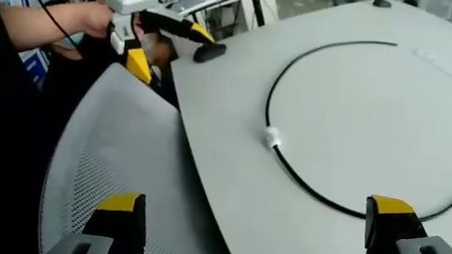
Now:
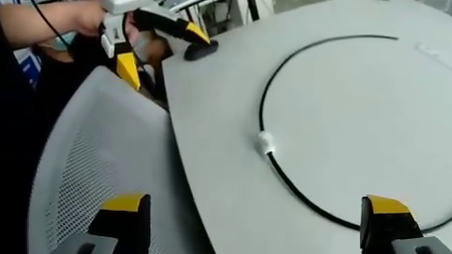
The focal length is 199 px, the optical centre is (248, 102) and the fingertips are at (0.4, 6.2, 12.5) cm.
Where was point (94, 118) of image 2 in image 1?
[107, 115]
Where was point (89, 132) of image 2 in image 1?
[102, 129]
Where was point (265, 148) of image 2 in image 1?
[271, 142]
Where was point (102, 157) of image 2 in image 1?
[116, 153]
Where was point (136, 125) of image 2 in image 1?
[148, 123]
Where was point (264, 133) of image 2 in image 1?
[270, 128]
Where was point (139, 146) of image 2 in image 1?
[150, 143]
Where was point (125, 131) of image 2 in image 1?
[137, 128]
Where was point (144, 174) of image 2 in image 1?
[154, 172]
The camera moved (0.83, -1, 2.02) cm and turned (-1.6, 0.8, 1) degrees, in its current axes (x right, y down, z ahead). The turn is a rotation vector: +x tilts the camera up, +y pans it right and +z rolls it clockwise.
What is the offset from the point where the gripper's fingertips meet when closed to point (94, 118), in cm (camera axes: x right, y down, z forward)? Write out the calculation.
Same point in image 1: (107, 115)
Lens distortion: too large to triangulate
Estimated depth ≈ 22.2 cm
Right of the camera ≈ -22.2 cm
Down from the camera ≈ 2.2 cm
Offset = (right, down, depth) − fingertips = (-22.2, 2.2, 22.2) − (0.4, 6.2, 12.5) = (-22.6, -4.0, 9.7) cm
Would the fingertips close on that exact spot? no
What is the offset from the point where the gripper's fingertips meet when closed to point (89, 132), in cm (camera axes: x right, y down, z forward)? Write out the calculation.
Same point in image 1: (102, 129)
Lens distortion: too large to triangulate
Estimated depth ≈ 20.2 cm
Right of the camera ≈ -21.3 cm
Down from the camera ≈ 4.0 cm
Offset = (right, down, depth) − fingertips = (-21.3, 4.0, 20.2) − (0.4, 6.2, 12.5) = (-21.7, -2.2, 7.7) cm
Would the fingertips close on that exact spot? no
